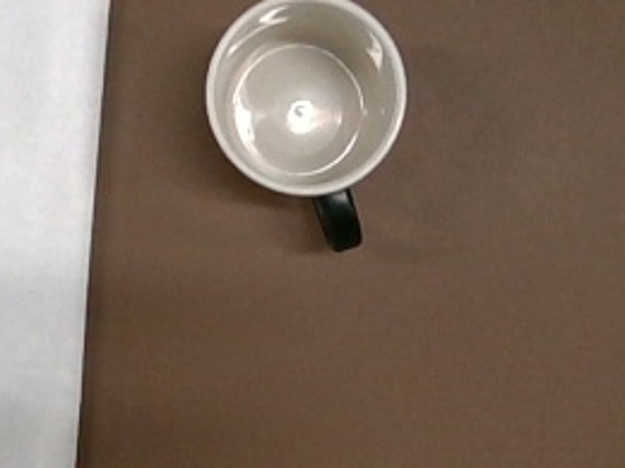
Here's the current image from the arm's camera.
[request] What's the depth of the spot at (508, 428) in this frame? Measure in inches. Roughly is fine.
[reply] 21 inches
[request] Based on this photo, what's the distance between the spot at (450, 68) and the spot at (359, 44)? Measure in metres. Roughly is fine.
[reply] 0.06 metres
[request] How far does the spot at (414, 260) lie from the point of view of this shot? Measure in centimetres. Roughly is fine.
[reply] 53 centimetres
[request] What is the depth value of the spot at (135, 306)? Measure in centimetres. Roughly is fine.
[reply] 53 centimetres
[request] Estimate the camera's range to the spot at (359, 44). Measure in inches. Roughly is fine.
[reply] 20 inches
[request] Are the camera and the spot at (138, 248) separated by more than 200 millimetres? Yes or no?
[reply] yes
